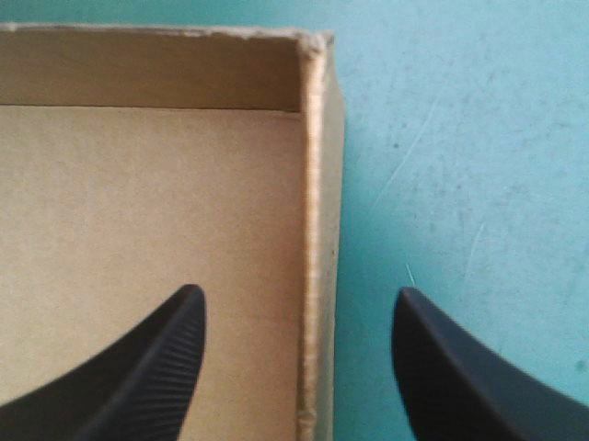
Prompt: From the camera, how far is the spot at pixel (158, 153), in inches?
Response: 8 inches

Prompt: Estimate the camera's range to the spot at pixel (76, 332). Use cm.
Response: 21 centimeters

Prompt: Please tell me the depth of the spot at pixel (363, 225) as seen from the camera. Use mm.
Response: 201 millimeters

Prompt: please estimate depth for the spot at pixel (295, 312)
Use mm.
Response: 201 millimeters

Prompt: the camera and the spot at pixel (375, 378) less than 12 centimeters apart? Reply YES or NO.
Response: NO

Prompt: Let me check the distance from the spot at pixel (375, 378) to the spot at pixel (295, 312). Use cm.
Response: 5 centimeters

